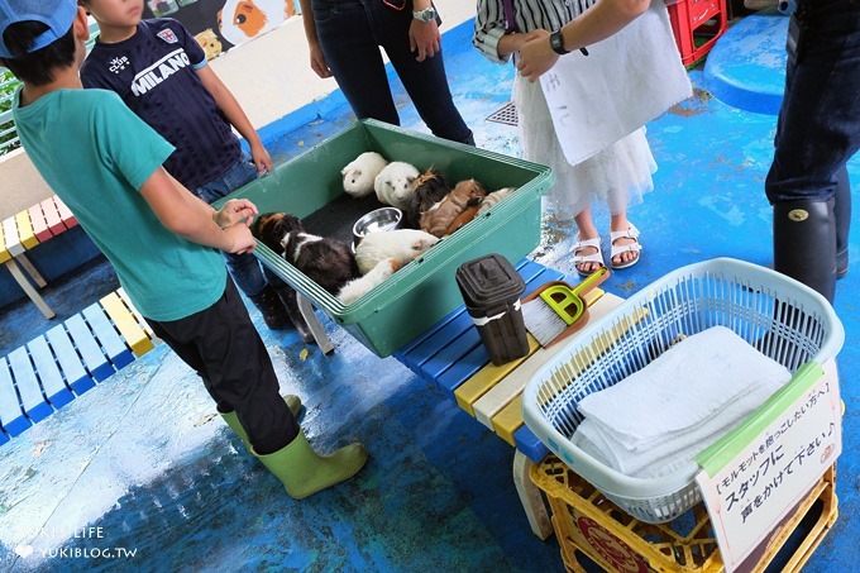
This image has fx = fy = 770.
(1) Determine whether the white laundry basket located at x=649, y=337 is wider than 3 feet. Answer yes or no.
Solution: no
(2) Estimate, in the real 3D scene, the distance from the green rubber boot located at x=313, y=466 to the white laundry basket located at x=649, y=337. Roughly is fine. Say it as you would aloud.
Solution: three feet
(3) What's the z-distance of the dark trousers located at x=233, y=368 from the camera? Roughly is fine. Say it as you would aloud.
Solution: six feet
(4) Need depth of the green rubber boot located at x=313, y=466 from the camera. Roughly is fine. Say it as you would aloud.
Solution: six feet
